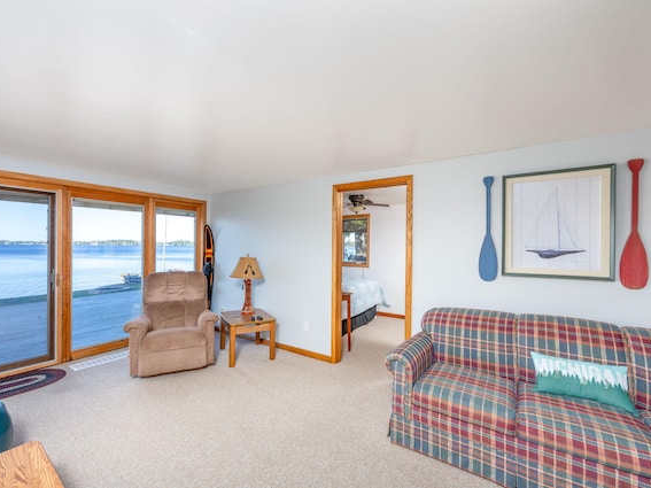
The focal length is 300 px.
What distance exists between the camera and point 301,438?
226cm

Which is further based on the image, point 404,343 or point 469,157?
point 469,157

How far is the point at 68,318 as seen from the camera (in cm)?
365

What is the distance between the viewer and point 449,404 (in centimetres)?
198

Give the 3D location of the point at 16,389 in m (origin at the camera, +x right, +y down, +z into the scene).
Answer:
(-2.98, 1.41, 2.91)

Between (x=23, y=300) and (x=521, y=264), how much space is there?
5.23 meters

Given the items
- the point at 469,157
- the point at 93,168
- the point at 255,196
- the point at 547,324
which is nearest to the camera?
the point at 547,324

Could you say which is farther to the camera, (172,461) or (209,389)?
(209,389)

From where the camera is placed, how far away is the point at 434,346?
2.59m

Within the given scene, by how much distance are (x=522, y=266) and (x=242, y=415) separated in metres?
2.71

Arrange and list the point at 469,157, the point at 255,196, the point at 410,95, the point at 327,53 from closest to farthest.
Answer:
the point at 327,53 < the point at 410,95 < the point at 469,157 < the point at 255,196

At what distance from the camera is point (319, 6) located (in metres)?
1.12

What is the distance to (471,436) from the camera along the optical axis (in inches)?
75.8

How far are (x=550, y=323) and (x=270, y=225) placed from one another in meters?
3.39

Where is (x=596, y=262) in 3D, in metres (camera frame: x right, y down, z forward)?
(2.09, 0.14, 2.37)

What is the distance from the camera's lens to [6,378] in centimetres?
315

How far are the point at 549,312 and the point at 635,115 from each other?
1.52 meters

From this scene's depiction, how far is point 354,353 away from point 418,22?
372cm

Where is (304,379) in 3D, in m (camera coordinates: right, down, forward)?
(-0.22, 1.45, 3.26)

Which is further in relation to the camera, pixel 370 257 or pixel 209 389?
pixel 370 257

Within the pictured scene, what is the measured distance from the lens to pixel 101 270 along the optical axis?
13.3 ft

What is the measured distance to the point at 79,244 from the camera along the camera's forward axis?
3812 millimetres

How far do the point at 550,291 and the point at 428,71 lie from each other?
6.92ft
